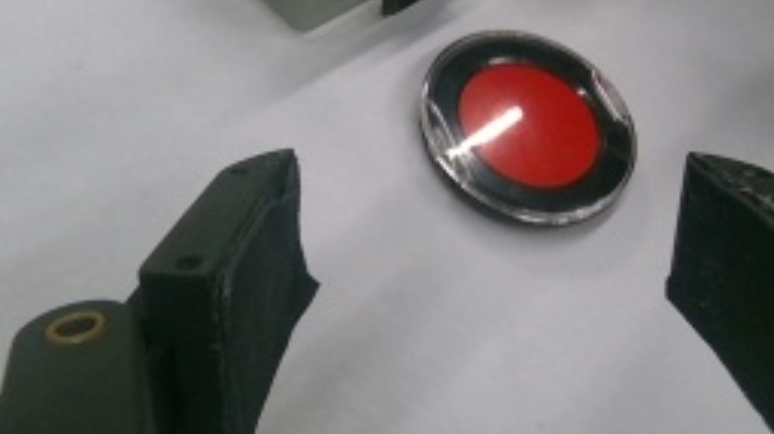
Can you estimate how wide the red disc actually is? Roughly is fine. Tell me briefly. Answer: Just about 0.04 m.
